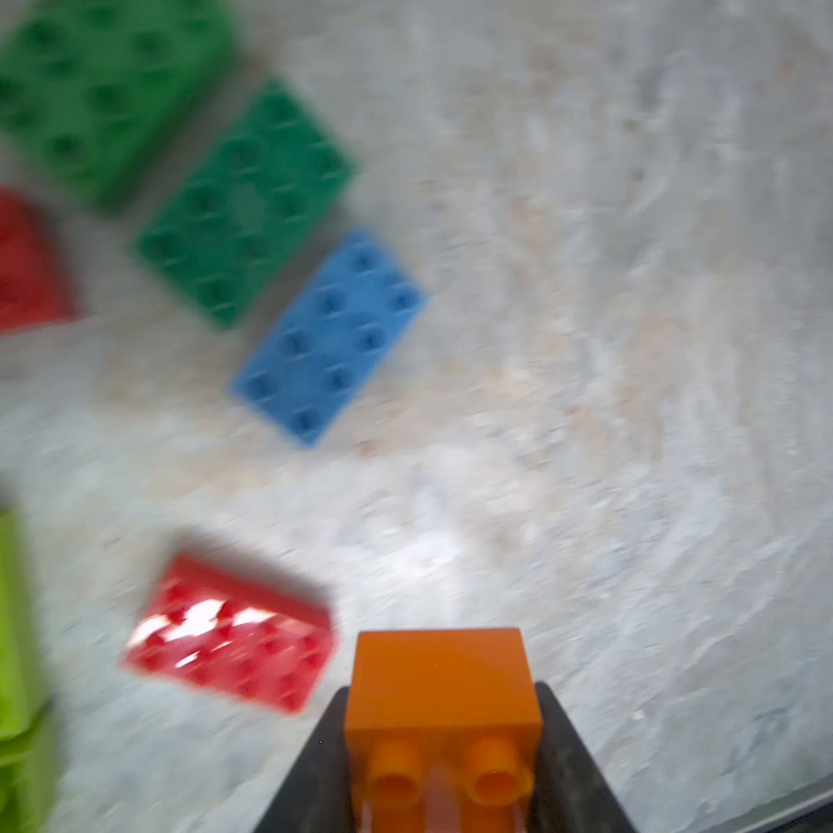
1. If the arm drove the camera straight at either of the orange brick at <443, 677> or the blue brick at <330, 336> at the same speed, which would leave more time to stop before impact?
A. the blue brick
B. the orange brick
A
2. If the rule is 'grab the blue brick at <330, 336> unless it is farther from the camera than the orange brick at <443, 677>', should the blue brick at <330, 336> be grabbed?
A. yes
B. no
B
